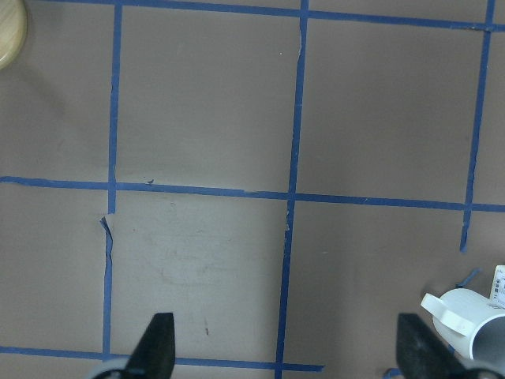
Fingertips: closer than 80 cm to the cup seen at (469, 320)?
Answer:
yes
